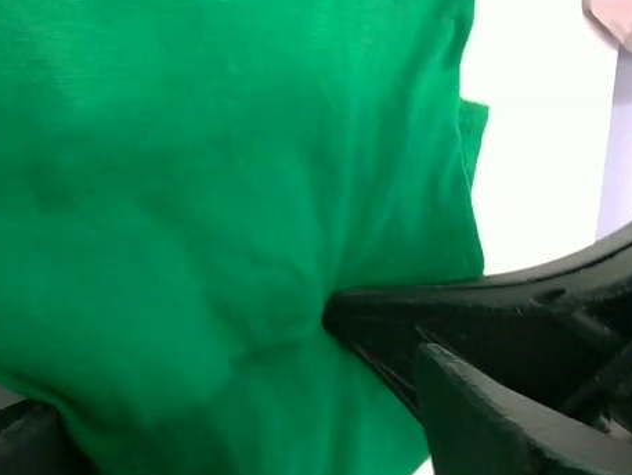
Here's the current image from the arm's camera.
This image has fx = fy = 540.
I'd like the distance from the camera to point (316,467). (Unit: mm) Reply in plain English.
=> Maybe 187 mm.
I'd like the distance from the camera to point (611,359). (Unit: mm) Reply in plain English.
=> Maybe 142 mm.
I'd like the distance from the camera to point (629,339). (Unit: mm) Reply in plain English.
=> Maybe 140 mm.
